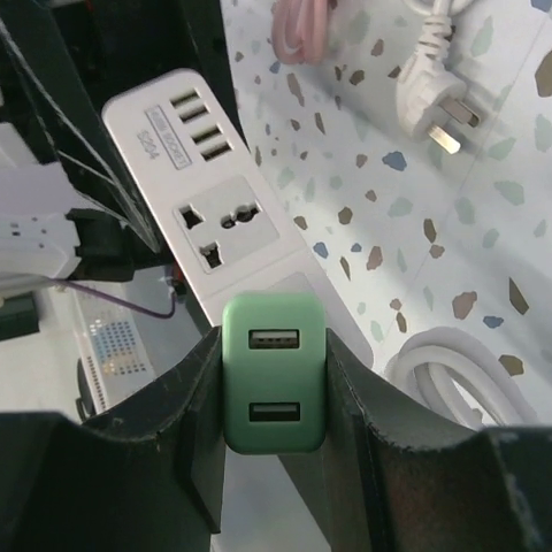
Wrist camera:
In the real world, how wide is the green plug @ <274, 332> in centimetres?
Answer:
2.4
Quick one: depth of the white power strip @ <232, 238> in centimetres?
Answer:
16.9
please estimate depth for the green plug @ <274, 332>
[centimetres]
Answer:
10.6
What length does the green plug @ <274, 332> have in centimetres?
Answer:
3.9
